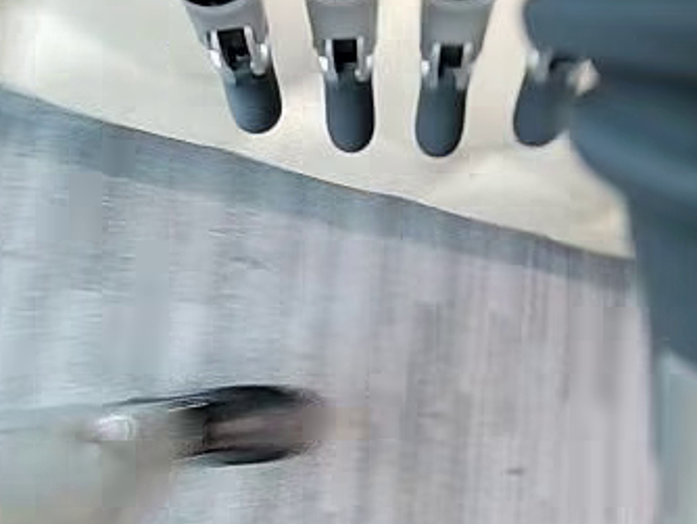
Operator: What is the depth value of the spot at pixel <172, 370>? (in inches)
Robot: approximately 25.0 in
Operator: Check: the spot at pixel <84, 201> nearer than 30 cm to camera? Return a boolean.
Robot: false
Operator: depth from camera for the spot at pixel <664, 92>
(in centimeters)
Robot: approximately 5.8 cm
